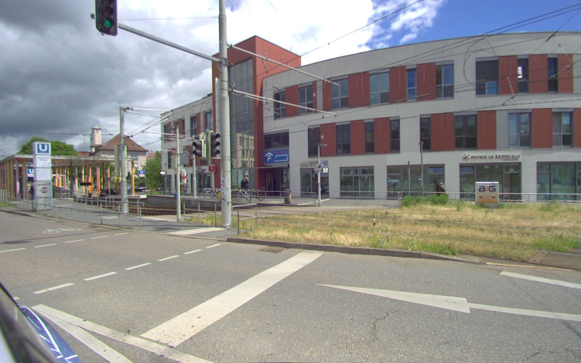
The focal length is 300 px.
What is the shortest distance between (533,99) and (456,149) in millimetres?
6352

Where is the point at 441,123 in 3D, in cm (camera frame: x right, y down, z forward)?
(1222, -434, 2370)

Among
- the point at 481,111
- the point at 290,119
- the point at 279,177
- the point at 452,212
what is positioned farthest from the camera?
the point at 279,177

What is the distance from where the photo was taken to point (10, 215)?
17495 millimetres

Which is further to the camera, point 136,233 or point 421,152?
point 421,152

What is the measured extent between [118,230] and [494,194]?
18.6m

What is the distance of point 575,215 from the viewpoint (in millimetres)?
11953

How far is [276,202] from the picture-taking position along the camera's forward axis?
2422cm

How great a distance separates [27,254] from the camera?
22.6 feet

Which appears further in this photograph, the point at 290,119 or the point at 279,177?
the point at 279,177

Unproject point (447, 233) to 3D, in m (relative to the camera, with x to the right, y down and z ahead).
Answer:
(4.58, 1.47, 8.57)

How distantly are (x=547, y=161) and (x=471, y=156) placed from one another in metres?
5.35

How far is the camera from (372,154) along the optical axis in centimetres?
2547

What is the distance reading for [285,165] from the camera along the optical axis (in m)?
30.1

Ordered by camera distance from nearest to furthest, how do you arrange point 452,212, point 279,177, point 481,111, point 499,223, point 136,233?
1. point 136,233
2. point 499,223
3. point 452,212
4. point 481,111
5. point 279,177

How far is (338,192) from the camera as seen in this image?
2203 cm

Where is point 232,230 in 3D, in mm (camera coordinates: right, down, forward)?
(-1791, 1627, 10119)

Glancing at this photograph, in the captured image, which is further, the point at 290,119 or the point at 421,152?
the point at 290,119

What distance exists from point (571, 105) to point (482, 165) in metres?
7.52

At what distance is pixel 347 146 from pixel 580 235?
63.2 feet

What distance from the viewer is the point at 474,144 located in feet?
76.3

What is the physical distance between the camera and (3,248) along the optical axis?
24.9 feet

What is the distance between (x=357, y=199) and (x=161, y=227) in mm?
18203
